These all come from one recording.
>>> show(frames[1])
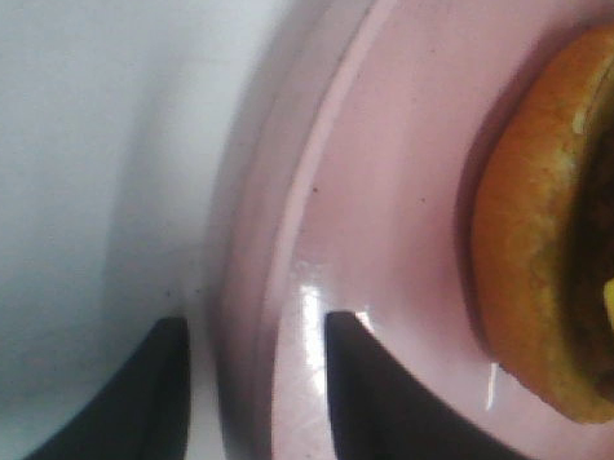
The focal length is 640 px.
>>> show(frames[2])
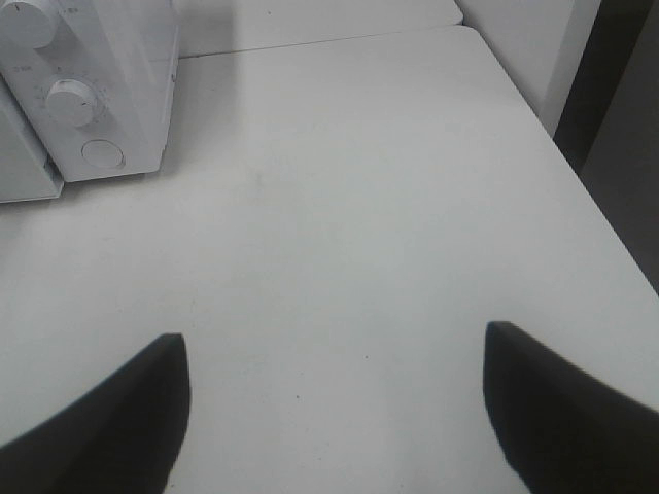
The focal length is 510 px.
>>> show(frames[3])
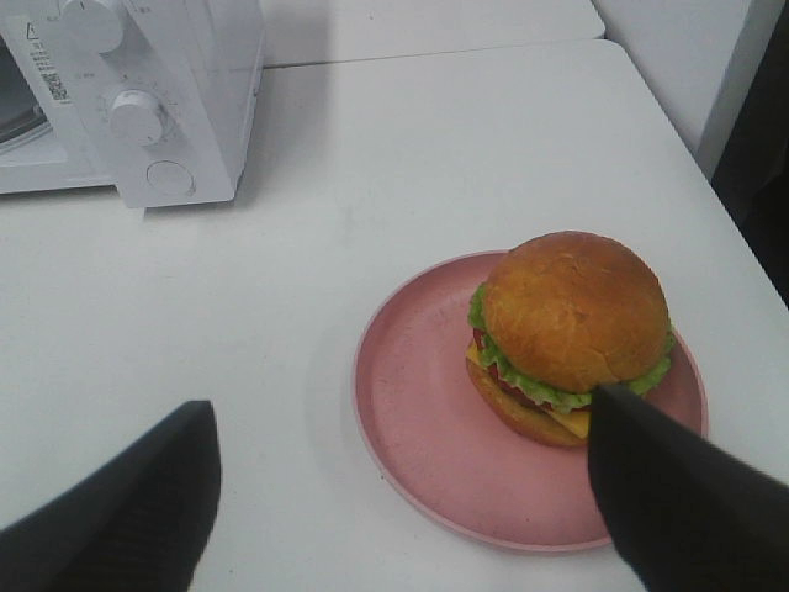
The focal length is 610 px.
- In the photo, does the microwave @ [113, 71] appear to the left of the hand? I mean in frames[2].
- Yes
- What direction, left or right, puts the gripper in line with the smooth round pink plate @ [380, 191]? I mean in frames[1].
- Pretty sure it's right.
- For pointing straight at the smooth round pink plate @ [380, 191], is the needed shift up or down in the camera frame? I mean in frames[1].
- Go up.
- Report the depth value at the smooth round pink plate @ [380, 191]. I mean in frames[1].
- Depth: 14 cm.
